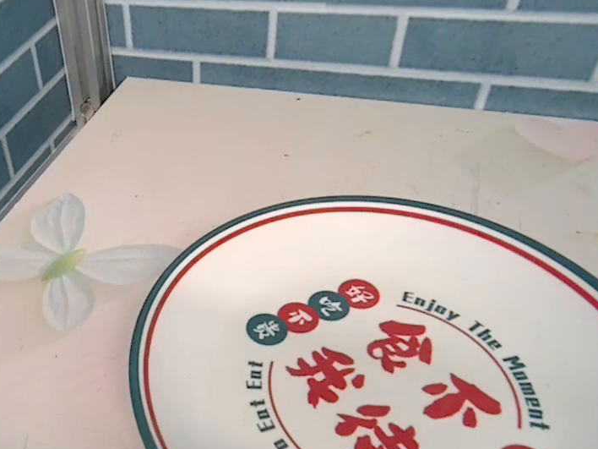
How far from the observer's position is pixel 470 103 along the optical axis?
0.490 m

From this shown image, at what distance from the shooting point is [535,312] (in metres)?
0.282

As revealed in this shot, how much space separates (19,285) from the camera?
28.7 cm

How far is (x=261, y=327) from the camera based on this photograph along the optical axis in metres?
0.267

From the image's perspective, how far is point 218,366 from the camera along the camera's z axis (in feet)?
0.807

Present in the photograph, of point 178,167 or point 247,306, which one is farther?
point 178,167

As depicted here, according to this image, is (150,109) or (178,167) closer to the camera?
(178,167)

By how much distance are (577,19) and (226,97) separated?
8.78 inches

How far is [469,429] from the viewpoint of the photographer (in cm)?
24.1

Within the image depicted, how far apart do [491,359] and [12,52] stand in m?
0.402

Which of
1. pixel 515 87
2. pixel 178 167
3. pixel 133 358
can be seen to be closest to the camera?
pixel 133 358

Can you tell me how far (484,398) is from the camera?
0.252 metres

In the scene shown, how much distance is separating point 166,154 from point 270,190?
82 mm

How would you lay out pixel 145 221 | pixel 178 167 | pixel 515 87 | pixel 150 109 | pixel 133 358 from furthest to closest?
pixel 515 87 → pixel 150 109 → pixel 178 167 → pixel 145 221 → pixel 133 358

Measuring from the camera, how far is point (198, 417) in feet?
0.737

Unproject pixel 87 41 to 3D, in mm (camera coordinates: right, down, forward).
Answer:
(-189, -154, 497)

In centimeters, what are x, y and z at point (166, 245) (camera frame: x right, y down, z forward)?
(-7.7, 1.2, 32.4)

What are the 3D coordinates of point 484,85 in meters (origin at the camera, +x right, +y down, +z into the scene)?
(0.120, -0.088, 0.482)

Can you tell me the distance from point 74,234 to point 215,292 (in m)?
0.108

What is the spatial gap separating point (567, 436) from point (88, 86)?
440mm

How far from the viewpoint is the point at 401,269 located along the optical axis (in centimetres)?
29.9

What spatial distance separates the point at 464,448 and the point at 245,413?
0.081 metres
